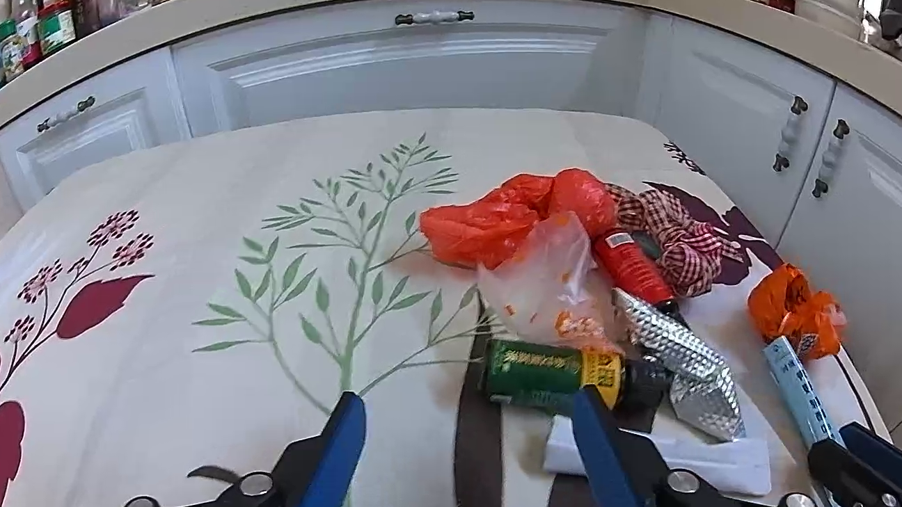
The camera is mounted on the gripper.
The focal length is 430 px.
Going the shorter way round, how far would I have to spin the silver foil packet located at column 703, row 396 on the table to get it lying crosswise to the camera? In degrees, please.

53°

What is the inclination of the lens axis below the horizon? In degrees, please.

38°

